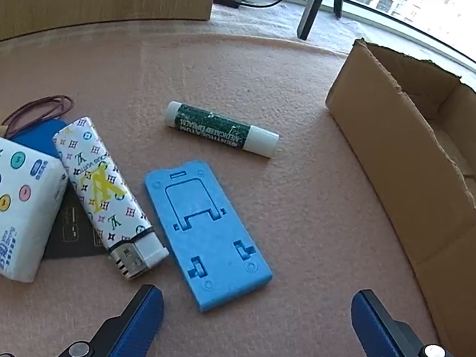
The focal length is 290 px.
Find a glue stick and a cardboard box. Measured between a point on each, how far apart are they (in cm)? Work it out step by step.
Glue stick: at (206, 124), depth ≈ 16.5 cm
Cardboard box: at (471, 214), depth ≈ 11.6 cm
Difference across the image ≈ 14.4 cm
Depth difference = 16.5 − 11.6 = 4.9 cm
Distance = √(difference across the image² + depth difference²) = √(14.4² + 4.9²) = 15.2 cm
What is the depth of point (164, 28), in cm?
25.1
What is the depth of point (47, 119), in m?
0.135
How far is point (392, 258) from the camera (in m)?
0.163
